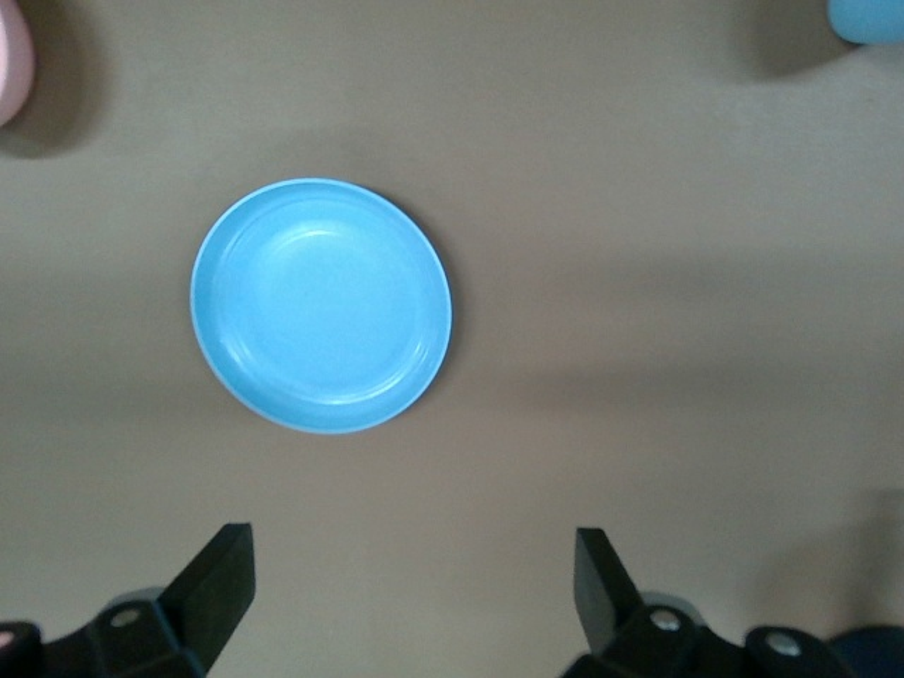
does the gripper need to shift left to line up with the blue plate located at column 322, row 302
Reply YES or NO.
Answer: YES
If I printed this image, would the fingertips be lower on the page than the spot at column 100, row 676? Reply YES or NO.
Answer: NO
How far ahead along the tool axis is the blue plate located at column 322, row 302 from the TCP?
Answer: Approx. 27.4 centimeters
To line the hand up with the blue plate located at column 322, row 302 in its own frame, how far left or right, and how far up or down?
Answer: 9.1 centimeters left, 5.9 centimeters up
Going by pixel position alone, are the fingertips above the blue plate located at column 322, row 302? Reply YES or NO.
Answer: NO
